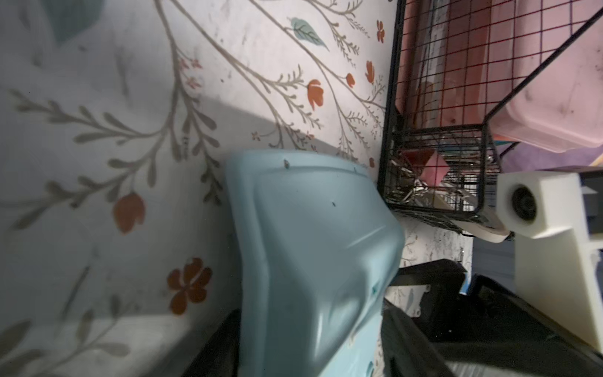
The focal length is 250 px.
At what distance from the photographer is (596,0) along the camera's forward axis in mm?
157

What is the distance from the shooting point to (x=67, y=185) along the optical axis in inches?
2.58

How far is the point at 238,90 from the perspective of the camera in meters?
0.10

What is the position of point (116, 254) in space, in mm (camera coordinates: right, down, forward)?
(-52, 17, 74)

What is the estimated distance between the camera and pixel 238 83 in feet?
0.33

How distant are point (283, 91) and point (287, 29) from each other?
0.094 feet

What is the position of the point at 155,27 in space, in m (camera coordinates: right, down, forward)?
(-0.045, -0.047, 0.078)

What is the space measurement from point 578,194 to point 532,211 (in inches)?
0.77

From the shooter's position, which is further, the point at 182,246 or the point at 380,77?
the point at 380,77

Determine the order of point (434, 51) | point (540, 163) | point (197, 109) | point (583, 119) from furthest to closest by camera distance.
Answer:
point (540, 163) > point (434, 51) > point (583, 119) > point (197, 109)

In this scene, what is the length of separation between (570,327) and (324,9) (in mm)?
211

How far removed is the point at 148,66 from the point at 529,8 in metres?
0.23

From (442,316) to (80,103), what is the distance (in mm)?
226

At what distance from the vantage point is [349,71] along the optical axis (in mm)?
164

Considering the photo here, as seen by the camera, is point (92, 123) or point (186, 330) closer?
point (92, 123)

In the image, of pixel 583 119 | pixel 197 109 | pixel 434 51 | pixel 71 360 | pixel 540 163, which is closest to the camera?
pixel 71 360

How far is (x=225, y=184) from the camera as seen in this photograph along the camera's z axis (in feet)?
0.33

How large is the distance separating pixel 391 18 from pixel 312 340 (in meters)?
0.24

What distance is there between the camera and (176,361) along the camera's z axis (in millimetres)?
89

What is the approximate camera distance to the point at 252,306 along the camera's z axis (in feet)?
0.26

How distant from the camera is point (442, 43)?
198 millimetres

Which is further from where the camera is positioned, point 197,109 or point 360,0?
point 360,0

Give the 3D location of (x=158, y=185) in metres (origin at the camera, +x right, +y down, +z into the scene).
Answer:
(-0.045, -0.001, 0.081)
